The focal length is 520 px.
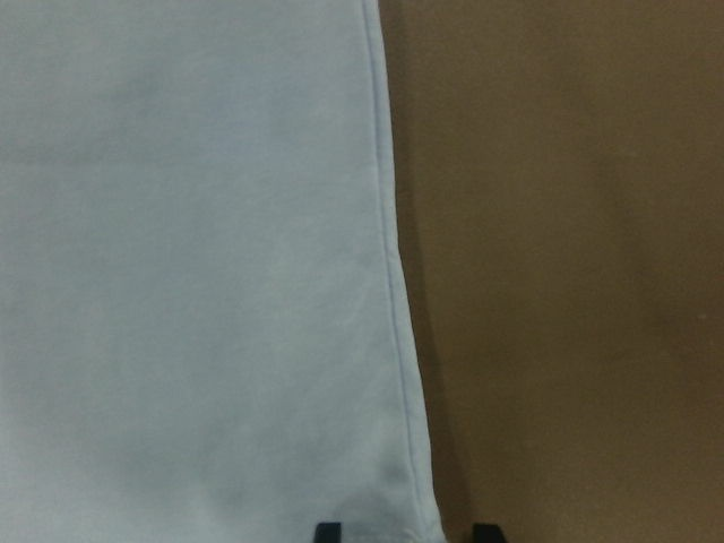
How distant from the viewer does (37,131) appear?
0.490 ft

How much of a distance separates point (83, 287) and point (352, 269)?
0.252 ft

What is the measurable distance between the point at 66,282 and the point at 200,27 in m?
0.082

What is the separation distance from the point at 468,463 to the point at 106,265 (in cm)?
11.9

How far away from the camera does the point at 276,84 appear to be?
0.151 m

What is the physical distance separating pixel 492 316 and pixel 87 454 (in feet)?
0.403

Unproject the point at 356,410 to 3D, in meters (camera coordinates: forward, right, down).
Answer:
(0.151, -0.002, 0.041)

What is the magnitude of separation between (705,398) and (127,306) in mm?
173

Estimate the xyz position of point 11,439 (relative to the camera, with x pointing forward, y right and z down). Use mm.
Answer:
(148, -100, 48)

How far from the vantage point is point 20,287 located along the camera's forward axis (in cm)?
14.9

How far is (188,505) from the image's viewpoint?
0.149 m

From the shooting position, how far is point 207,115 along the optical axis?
15.0cm

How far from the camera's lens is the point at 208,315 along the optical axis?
5.90 inches

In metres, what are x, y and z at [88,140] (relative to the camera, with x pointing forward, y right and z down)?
(0.149, -0.079, -0.037)

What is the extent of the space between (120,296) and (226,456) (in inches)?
2.16

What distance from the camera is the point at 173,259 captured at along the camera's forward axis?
0.150m

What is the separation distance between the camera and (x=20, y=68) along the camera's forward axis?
0.488 ft

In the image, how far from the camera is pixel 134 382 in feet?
0.489
